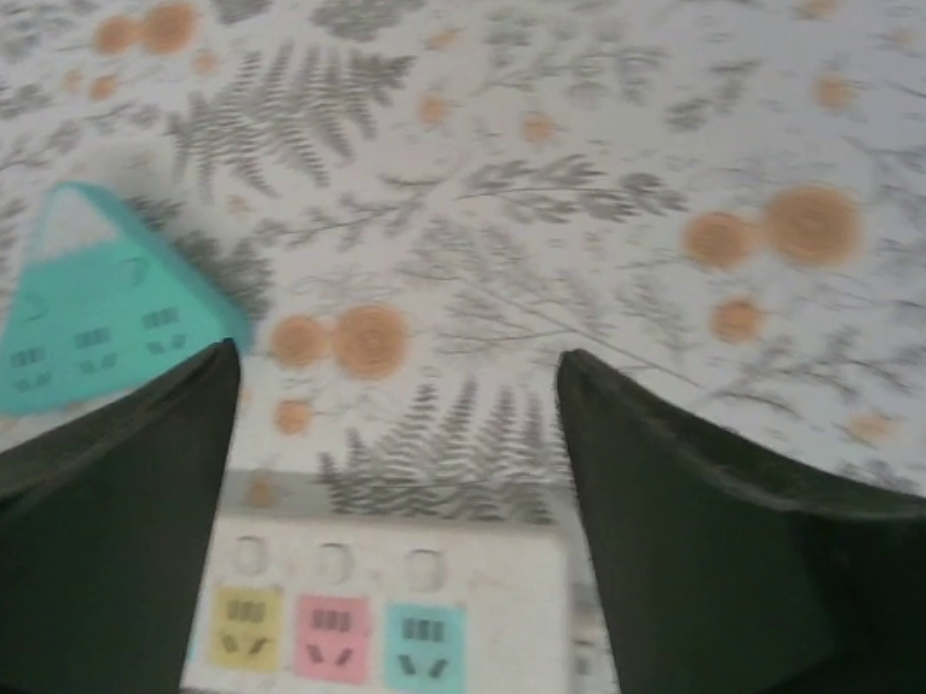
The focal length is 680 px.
fingertips to the teal triangular socket at (111, 308) along approach axis ... 14 cm
L/R of the teal triangular socket at (111, 308) w.r.t. gripper ... Left
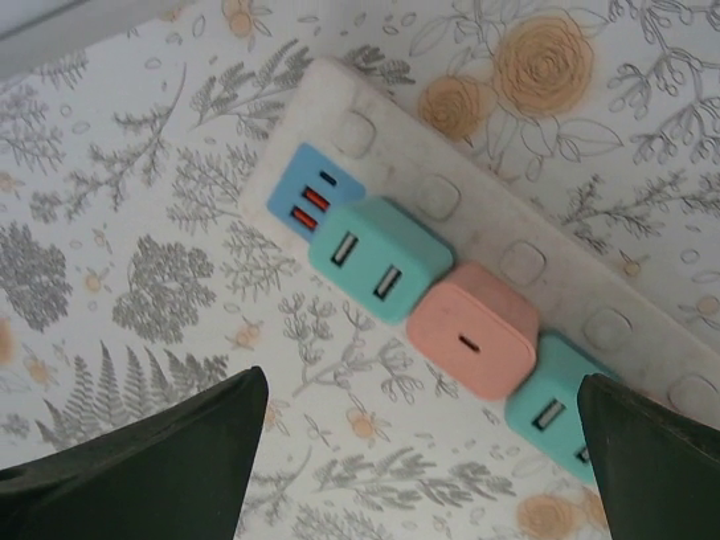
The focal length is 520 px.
fingertips to the blue outlet at (313, 184) along approach axis ... 10 cm
L/R of the teal plug at (372, 250) w.r.t. gripper ... Left
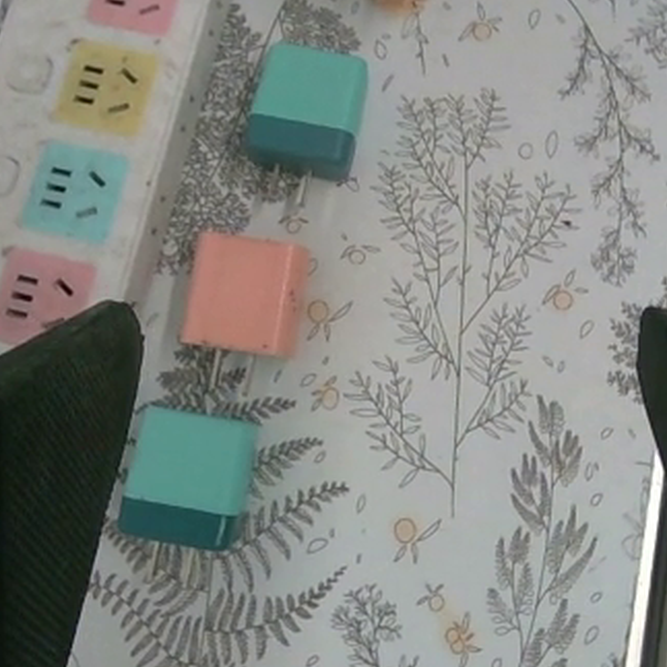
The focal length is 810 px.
fingertips to the power strip at (67, 166) along approach axis ... 13 cm
L/R of the power strip at (67, 166) w.r.t. gripper ... Left
